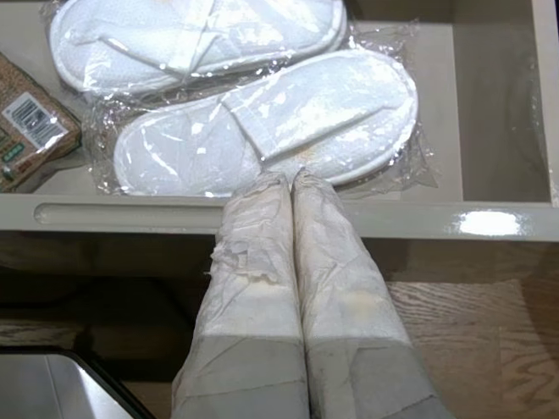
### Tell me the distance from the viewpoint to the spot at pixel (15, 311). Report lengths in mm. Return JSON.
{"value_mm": 836}

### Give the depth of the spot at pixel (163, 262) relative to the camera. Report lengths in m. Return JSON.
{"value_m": 0.333}

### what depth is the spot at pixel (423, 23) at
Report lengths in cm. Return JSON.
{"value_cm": 52.7}

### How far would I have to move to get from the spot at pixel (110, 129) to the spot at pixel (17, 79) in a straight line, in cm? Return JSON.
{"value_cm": 9.3}

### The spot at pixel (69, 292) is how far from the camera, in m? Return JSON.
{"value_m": 0.847}

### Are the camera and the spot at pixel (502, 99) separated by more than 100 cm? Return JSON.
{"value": false}

